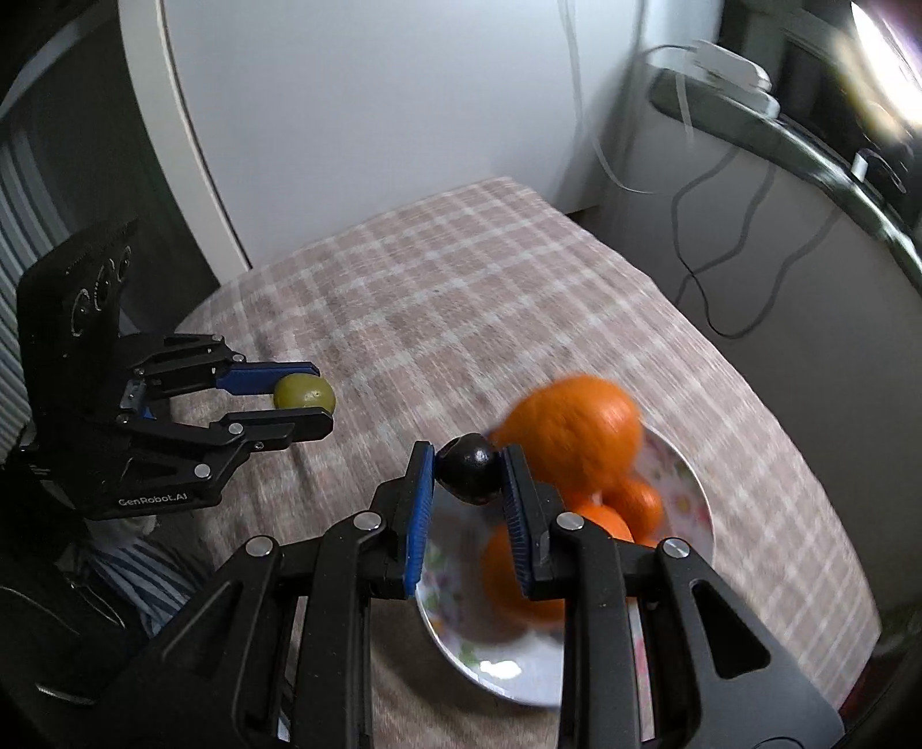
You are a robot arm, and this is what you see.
At what distance from the camera does the small dark plum appear? (Unit: mm)
(Use missing if it's out of view.)
I'd estimate 113 mm.
